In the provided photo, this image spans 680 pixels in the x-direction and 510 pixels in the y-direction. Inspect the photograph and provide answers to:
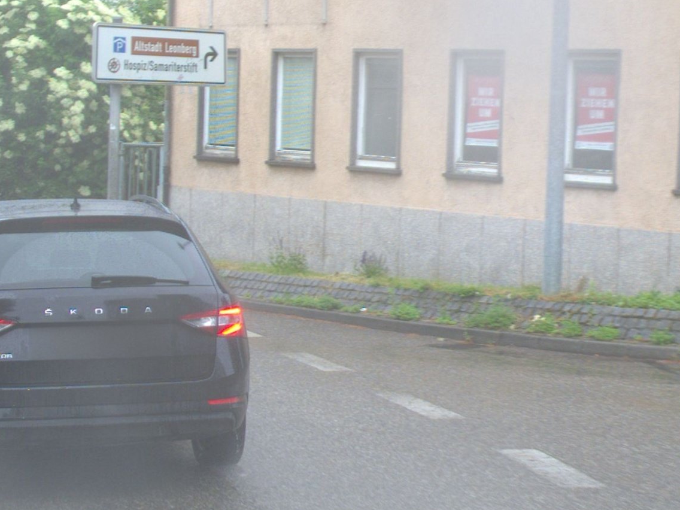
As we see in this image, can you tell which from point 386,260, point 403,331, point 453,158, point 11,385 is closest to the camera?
point 11,385

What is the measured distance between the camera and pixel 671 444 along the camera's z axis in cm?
1225

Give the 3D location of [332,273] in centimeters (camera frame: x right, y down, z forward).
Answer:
(-8, 21, 2297)

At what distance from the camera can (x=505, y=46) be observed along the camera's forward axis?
24.1m

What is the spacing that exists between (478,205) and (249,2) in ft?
16.9

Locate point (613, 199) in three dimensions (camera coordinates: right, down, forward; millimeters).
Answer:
(3049, -620, 22823)

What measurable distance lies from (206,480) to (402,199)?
1583 cm

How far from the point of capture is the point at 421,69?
29.2m

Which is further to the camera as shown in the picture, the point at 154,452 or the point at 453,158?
the point at 453,158

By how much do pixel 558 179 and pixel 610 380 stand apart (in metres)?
7.94

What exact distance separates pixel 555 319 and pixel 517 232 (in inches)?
218

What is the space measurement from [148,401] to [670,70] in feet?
43.9

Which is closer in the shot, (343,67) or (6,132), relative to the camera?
(343,67)

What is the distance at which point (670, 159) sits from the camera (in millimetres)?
22149

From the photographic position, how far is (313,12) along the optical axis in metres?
26.8

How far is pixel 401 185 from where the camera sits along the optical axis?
25623 millimetres

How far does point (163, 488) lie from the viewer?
9887 millimetres

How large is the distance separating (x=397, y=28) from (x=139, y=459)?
1627cm

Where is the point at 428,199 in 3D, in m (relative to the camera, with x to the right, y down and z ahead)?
(1.09, -0.69, 25.25)

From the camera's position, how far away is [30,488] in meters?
9.82

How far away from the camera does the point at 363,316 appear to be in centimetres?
2035

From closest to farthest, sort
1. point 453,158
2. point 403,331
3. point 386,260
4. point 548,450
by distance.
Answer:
point 548,450
point 403,331
point 386,260
point 453,158

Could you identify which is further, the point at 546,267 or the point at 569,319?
the point at 546,267
